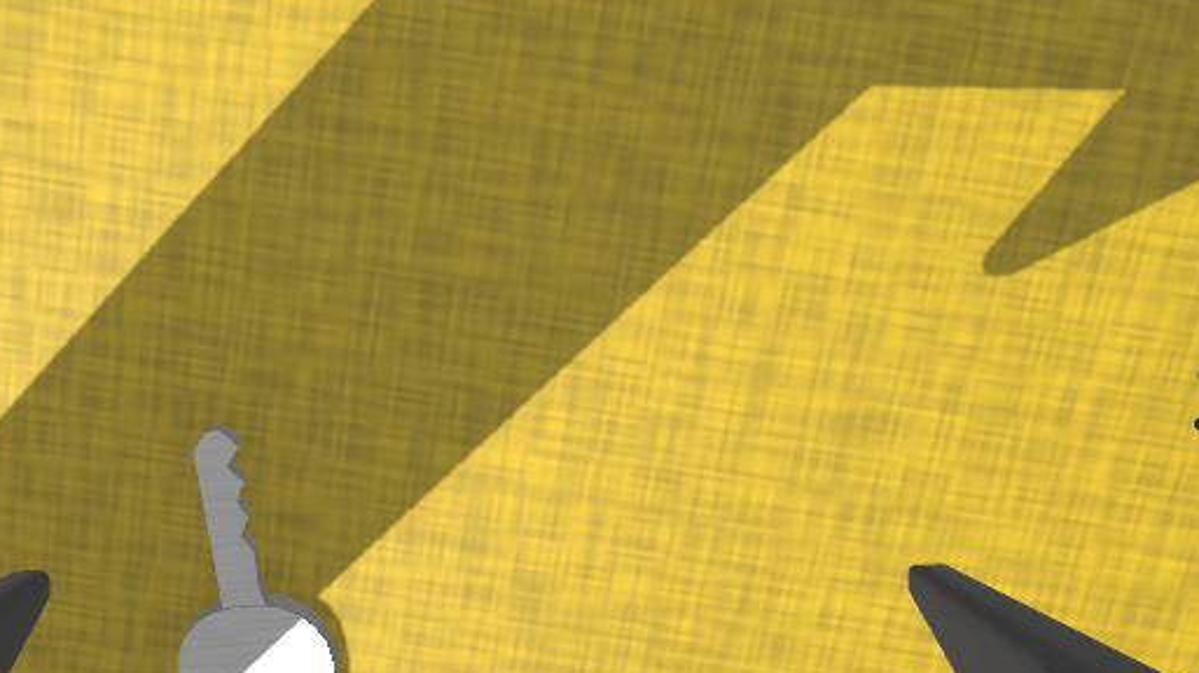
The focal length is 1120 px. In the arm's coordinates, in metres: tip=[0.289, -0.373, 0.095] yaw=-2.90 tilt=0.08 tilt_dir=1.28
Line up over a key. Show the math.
Key: at (251, 627)
Spot straight below the gripper: (488, 412)
Offset right in the image: about -0.038 m
Offset up in the image: about -0.036 m
Image right, in the arm's axes = (cos(yaw), sin(yaw)) = (cos(-2.90), sin(-2.90)) = (-0.971, -0.239)
Image up, in the arm's axes = (-sin(yaw), cos(yaw)) = (0.239, -0.971)
Move = offset right * image right + offset up * image up = -0.038 * (-0.971, -0.239) + (-0.036) * (0.239, -0.971) = (0.028, 0.044) m
Target = tip + move = (0.289, -0.373) + (0.028, 0.044) = (0.317, -0.329) m
Length of the move = sqrt(0.028^2 + 0.044^2) = 0.052 m
Already lined up (within 0.02 m)? 0.052 >= 0.02, so no
